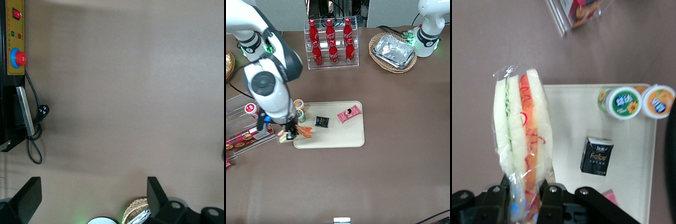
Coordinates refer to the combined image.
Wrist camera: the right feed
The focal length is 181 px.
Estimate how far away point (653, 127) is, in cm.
38.4
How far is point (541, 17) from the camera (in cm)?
36.7
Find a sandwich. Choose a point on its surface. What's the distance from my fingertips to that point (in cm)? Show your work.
Where the fingertips would meet: pixel (526, 174), depth ≈ 15.5 cm
Sandwich: pixel (522, 140), depth ≈ 15.2 cm
Ahead = object depth - fingertip depth = 15.2 - 15.5 = -0.3 cm
Right of the fingertips ≈ -0.3 cm
Down from the fingertips ≈ -3.0 cm
Straight-line distance = sqrt(ahead^2 + right^2 + down^2) = sqrt((-0.3)^2 + (-0.3)^2 + (-3.0)^2) = 3.0 cm
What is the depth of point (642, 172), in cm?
40.1
